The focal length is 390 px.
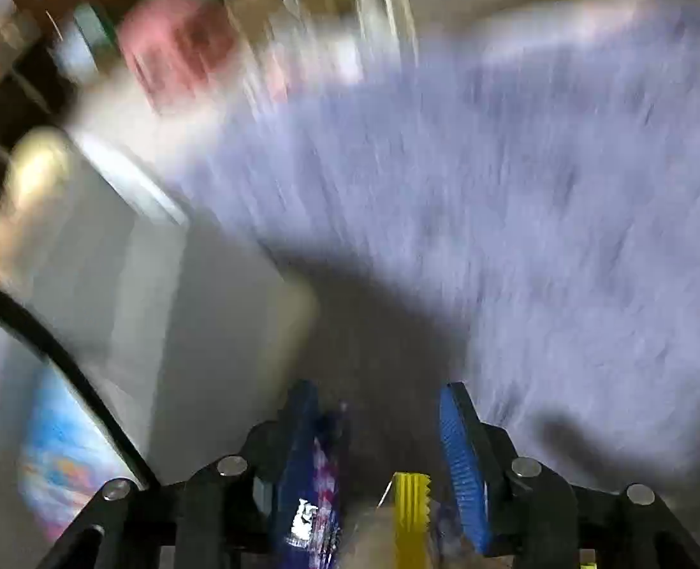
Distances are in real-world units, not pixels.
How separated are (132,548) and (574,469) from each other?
162 mm

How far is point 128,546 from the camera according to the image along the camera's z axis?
5.6 centimetres

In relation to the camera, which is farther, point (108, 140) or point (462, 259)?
point (108, 140)

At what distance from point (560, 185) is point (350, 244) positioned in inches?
4.62

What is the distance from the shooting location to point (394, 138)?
0.228m

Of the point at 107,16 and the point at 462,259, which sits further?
the point at 107,16

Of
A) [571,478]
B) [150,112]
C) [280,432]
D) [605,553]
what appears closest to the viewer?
[605,553]

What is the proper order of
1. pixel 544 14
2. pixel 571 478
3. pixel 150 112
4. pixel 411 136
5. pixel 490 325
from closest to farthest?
pixel 571 478 → pixel 490 325 → pixel 411 136 → pixel 544 14 → pixel 150 112

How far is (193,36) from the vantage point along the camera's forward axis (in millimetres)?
866

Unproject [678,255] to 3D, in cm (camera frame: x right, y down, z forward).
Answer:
(16.4, -1.6, 14.7)

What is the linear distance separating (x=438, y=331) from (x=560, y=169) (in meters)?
0.109

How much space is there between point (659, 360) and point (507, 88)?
0.175 metres

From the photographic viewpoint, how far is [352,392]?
18.1 centimetres

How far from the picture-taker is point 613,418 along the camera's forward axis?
0.138m

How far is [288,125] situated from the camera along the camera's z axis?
0.891 ft

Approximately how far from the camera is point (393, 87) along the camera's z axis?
241mm

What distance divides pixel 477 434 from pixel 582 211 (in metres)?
0.143

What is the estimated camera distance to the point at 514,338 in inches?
6.56

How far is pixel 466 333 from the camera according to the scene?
17.4 centimetres

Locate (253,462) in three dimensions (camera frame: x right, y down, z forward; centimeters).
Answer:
(-2.2, 3.9, 8.0)

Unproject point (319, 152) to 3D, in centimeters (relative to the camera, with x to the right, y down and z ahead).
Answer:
(-2.0, -8.6, 24.7)

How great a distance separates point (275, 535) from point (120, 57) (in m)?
1.976

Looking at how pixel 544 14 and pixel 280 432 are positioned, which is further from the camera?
pixel 544 14
